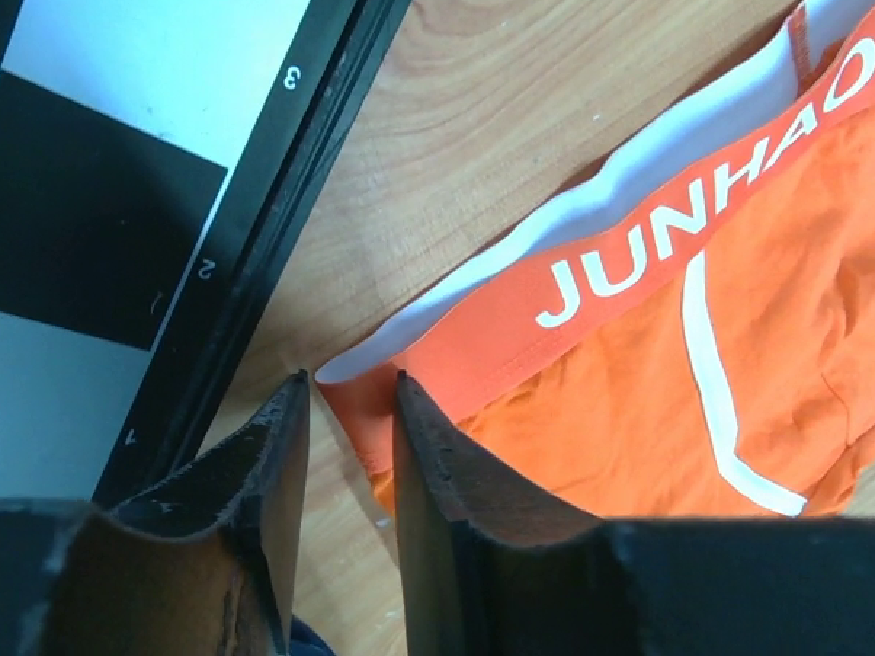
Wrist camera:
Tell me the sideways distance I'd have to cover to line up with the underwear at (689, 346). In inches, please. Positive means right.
+4.1
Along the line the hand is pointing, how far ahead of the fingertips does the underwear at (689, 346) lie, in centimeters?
3.2
